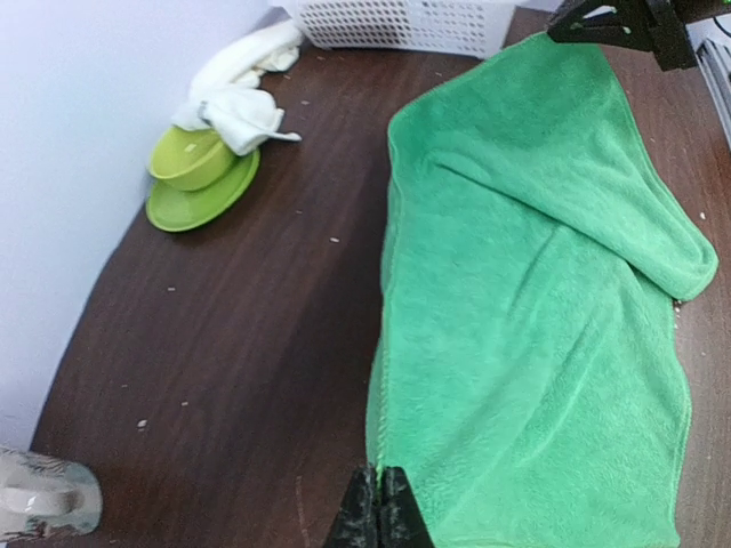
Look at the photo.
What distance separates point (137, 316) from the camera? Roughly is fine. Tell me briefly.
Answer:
I'd estimate 35 centimeters.
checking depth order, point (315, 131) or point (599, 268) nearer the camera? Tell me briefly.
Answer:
The nearer one is point (599, 268).
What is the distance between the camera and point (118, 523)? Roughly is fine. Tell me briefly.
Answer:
Around 26 centimeters.
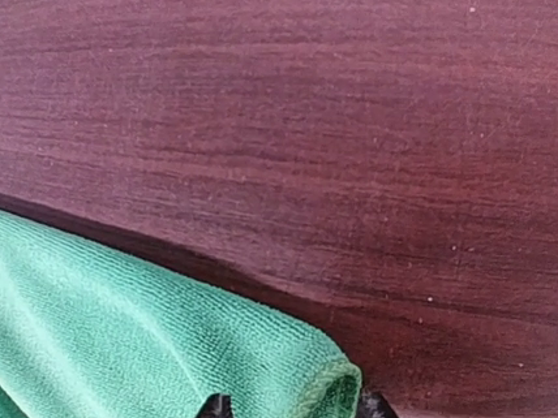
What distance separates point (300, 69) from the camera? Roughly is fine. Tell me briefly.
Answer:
I'd estimate 14 centimeters.
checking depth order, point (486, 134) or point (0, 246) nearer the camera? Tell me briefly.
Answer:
The nearer one is point (486, 134).
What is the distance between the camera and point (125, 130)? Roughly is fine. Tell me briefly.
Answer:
Around 16 centimeters.
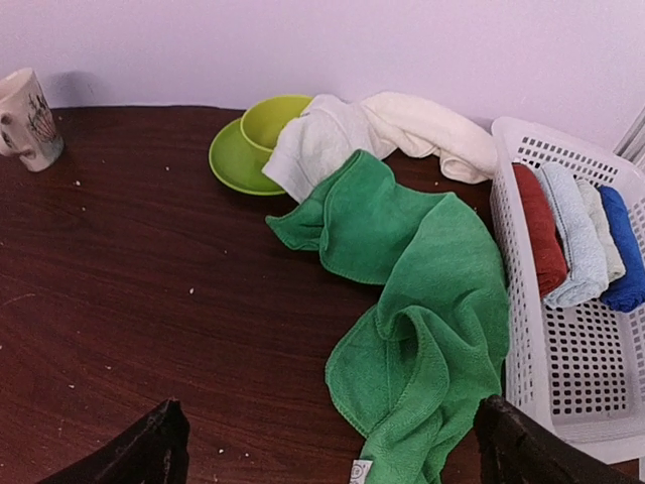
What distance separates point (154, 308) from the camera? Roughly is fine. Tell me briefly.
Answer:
I'd estimate 30 centimeters.
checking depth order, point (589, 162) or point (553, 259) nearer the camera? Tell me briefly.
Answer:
The nearer one is point (553, 259).
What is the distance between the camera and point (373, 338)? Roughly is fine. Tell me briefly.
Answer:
Around 29 centimeters.
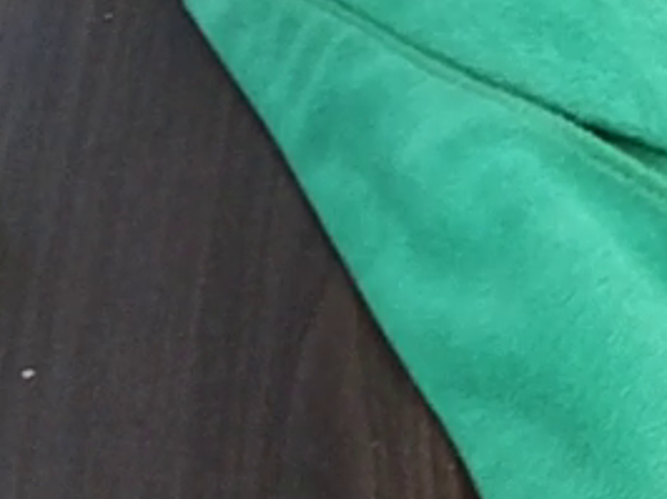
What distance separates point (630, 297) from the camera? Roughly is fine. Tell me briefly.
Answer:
I'd estimate 19 centimeters.
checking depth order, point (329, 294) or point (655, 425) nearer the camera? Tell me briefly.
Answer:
The nearer one is point (655, 425).
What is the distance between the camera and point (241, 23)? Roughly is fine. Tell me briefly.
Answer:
Around 29 centimeters.
